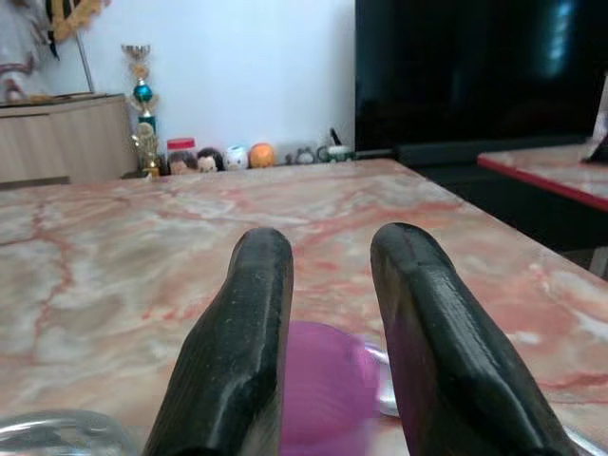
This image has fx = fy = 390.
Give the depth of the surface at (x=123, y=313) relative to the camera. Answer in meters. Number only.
0.369
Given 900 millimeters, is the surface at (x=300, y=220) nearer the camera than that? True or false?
true
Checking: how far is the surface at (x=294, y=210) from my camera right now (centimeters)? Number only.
62.7
